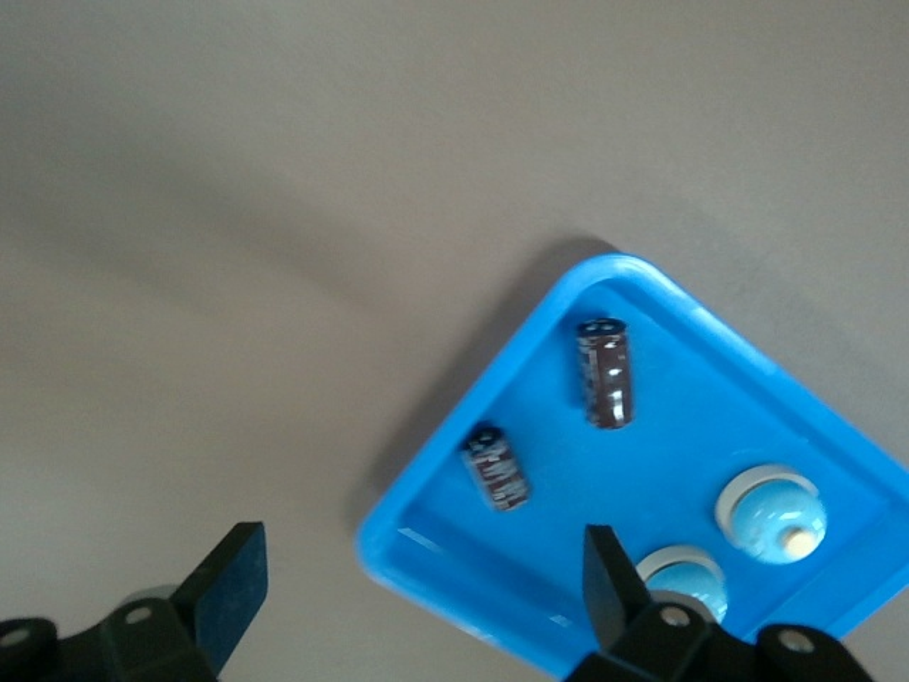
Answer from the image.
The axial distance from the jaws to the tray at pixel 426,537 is 21.2cm.
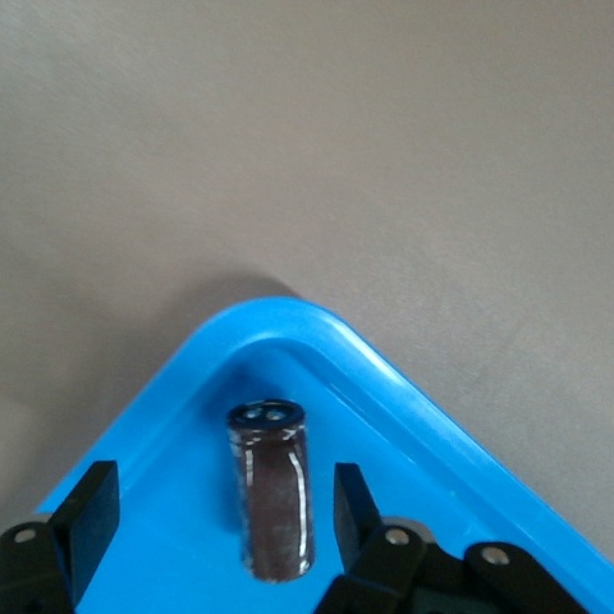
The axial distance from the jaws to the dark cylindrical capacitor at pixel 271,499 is 0.5cm.
